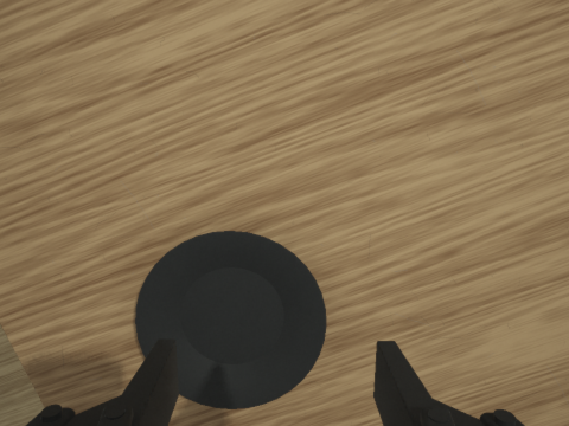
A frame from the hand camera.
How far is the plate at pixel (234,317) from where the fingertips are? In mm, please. Approx. 222 millimetres.
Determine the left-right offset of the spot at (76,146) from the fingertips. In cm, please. Left 15.6 centimetres.
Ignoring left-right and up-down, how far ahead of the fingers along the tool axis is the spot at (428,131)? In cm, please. Approx. 21.5 centimetres.
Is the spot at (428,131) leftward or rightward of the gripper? Right.
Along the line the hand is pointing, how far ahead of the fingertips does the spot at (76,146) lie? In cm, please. Approx. 21.0 centimetres.
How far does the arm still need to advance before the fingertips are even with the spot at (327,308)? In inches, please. Approx. 8.2 inches.
